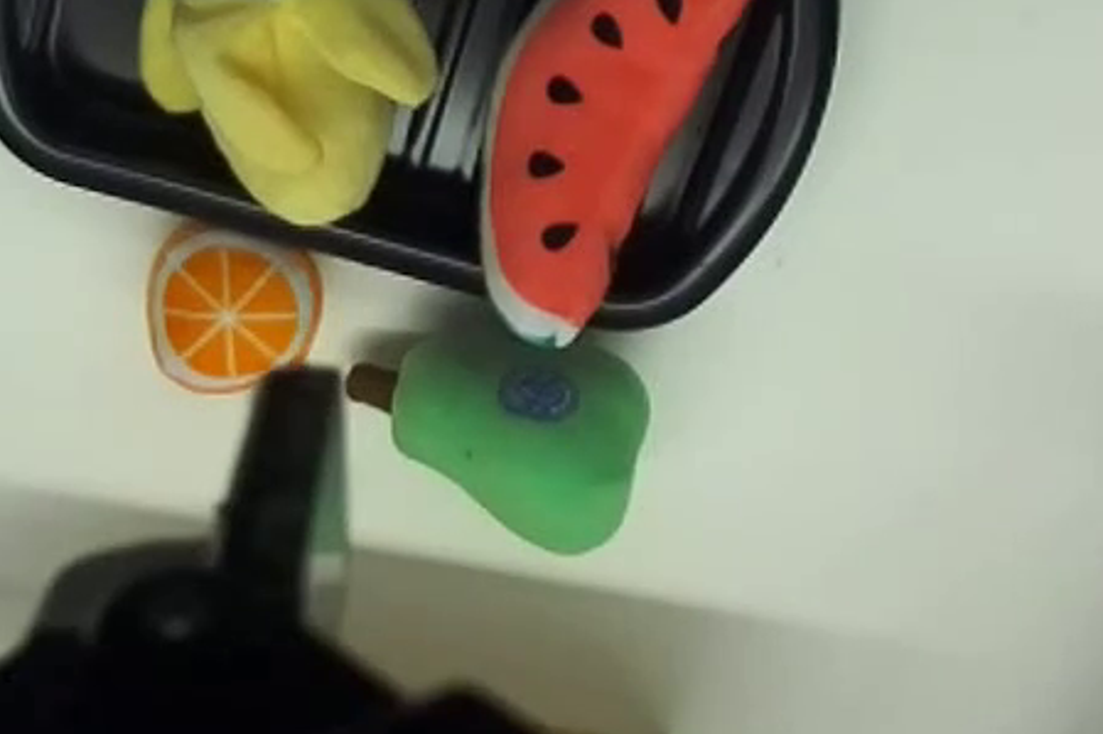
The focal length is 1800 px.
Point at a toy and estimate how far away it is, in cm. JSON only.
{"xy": [286, 50], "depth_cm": 50.9}
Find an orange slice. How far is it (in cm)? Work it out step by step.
Location: (232, 283)
Edge pixels: (148, 298), (316, 332)
Apparent span = sqrt((316 - 148)^2 + (332 - 298)^2) = 171 px
Actual span: about 5.4 cm
Distance from the camera = focal length * actual span / apparent span = 1800 * 5.4 / 171 = 56.8 cm
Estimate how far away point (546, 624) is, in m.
0.65
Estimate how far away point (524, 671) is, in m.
0.66
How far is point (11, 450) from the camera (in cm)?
62.4
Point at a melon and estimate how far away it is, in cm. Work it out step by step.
Location: (615, 55)
Edge pixels: (504, 66), (667, 146)
Apparent span = sqrt((667 - 504)^2 + (146 - 66)^2) = 182 px
Actual span: about 5.3 cm
Distance from the camera = focal length * actual span / apparent span = 1800 * 5.3 / 182 = 52.4 cm
